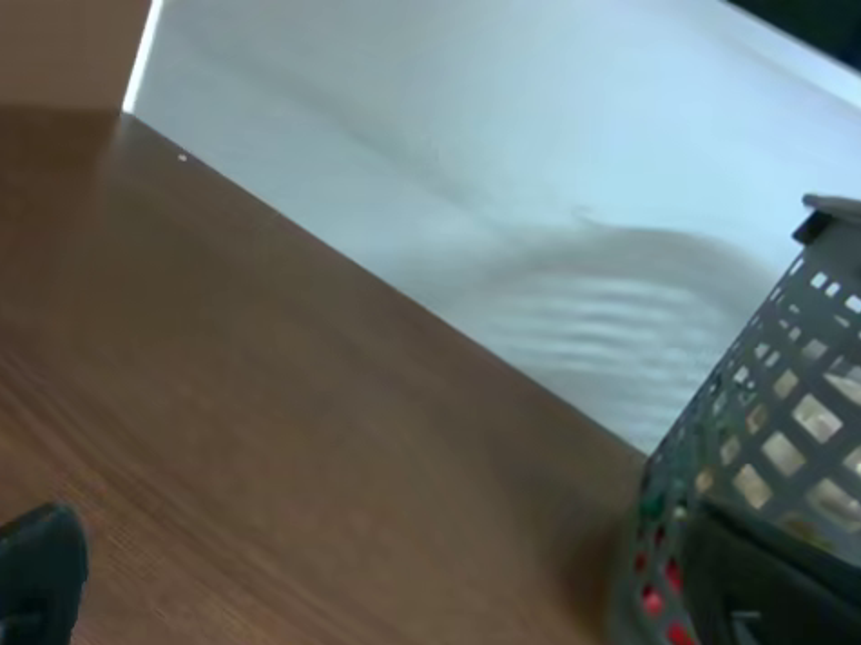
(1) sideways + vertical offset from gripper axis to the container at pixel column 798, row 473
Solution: 18.4 centimetres to the right / 10.6 centimetres down.
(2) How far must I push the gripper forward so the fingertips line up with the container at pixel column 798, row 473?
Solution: Approximately 14.1 centimetres.
